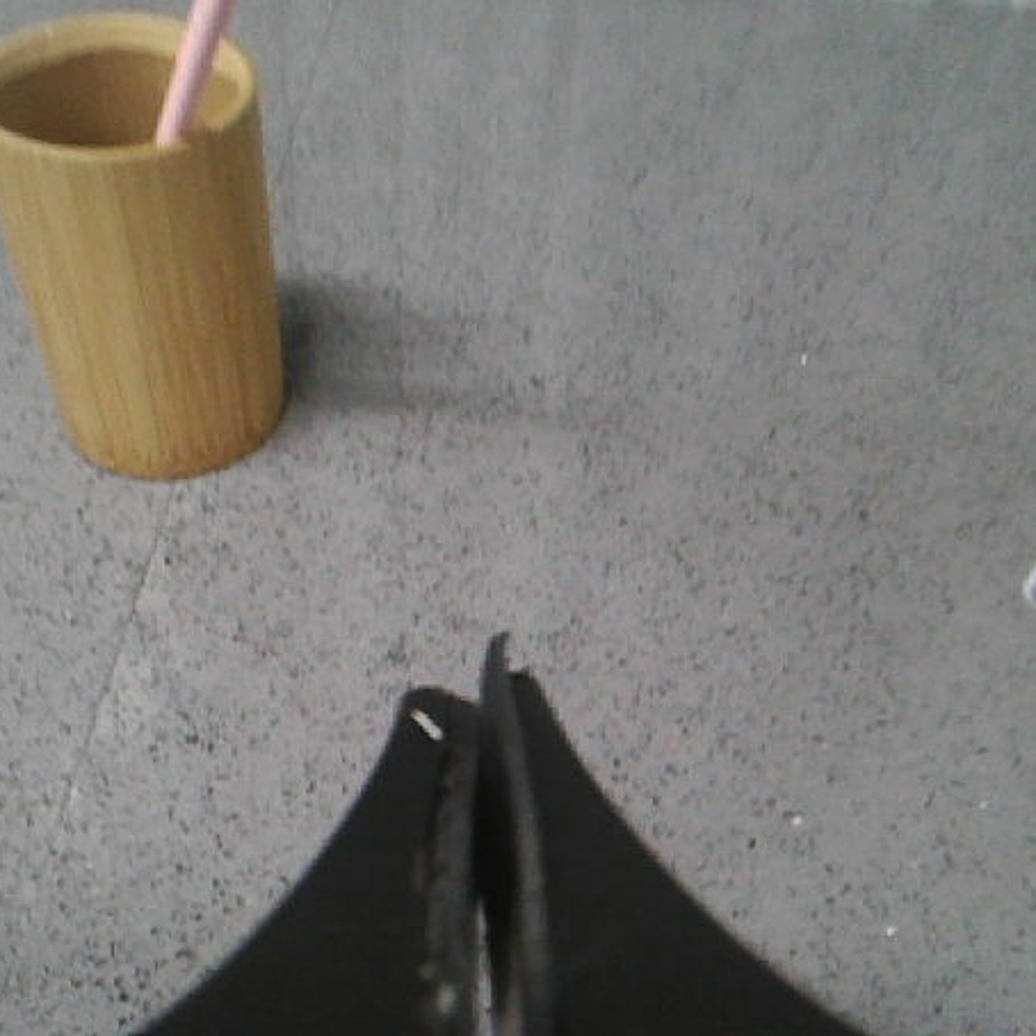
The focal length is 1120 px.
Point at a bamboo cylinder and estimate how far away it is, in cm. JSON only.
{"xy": [138, 247], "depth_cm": 31.6}
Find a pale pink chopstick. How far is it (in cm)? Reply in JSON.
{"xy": [204, 44], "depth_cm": 27.6}
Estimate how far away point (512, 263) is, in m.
0.48
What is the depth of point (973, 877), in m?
0.30
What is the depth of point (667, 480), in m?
0.40
